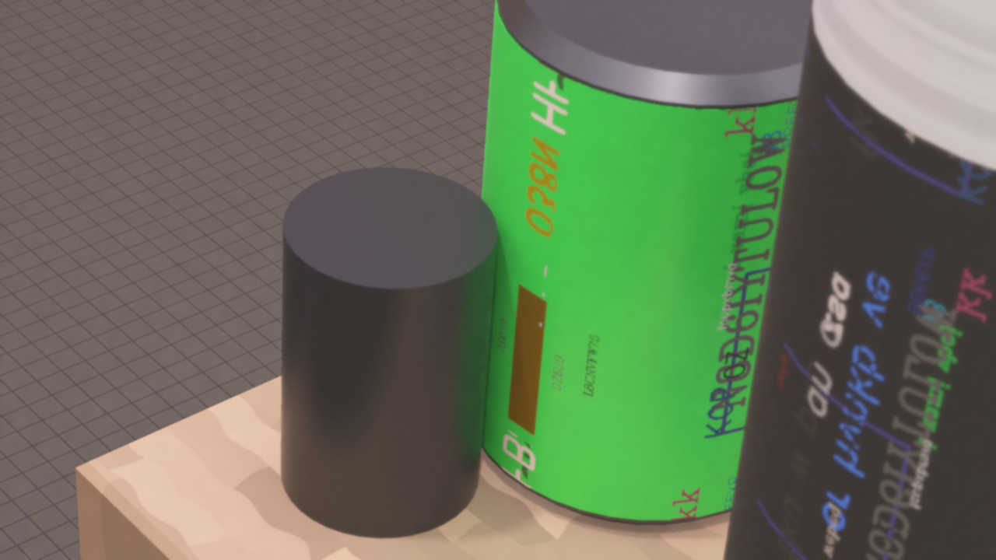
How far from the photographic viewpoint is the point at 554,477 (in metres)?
0.482

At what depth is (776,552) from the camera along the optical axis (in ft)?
1.263

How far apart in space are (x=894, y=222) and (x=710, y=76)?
9.6 centimetres

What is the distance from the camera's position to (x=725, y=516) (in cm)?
49.2

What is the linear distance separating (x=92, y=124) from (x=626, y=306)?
68.76 inches

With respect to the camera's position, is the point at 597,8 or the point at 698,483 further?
the point at 698,483

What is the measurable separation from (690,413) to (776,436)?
0.291 ft

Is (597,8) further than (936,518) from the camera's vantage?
Yes

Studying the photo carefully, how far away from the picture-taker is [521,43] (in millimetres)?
437

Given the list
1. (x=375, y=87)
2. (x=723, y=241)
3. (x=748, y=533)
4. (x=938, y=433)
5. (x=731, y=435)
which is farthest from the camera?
(x=375, y=87)

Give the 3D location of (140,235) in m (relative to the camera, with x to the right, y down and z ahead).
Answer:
(-0.309, -0.039, 2.004)

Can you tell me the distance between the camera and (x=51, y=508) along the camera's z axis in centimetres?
171.2

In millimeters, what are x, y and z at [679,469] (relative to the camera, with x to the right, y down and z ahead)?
(37, 39, 474)

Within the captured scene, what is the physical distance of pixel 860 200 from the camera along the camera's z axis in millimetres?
339

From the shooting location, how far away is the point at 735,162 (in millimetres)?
432

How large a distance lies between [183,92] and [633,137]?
1.806 metres

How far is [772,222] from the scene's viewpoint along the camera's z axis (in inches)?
17.46
